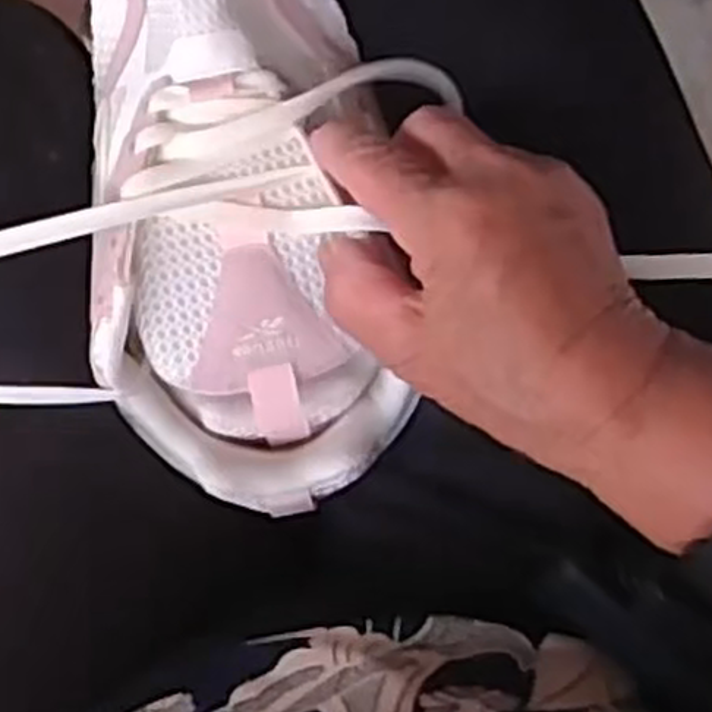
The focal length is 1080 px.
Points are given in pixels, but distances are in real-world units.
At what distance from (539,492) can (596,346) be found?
73mm

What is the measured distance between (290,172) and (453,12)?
10.1 centimetres

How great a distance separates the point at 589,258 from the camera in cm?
30.8

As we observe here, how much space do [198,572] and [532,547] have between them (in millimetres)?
112

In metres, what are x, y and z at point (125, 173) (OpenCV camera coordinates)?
(-0.077, -0.061, 0.354)

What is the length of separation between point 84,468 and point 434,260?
15.0 centimetres

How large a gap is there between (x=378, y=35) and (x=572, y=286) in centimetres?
15.3

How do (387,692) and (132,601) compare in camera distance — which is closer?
(387,692)

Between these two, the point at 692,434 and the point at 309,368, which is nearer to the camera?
the point at 692,434

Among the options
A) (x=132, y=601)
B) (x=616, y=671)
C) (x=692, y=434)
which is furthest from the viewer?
(x=132, y=601)

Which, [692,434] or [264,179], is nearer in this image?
[692,434]

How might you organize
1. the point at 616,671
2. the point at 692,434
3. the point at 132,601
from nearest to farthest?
the point at 692,434
the point at 616,671
the point at 132,601

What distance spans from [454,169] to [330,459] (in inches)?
4.43

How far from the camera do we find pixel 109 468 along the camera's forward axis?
37.2 centimetres

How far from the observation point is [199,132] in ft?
1.152

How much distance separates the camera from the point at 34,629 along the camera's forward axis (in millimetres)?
355

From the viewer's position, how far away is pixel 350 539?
0.392 metres

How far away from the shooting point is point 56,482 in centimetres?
36.6

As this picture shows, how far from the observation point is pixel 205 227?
35.4cm

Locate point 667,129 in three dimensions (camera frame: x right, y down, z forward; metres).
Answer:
(0.116, -0.085, 0.410)

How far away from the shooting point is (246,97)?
1.153 ft

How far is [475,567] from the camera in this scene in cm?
36.2

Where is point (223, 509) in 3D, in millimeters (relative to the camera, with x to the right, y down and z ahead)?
(-46, 53, 375)
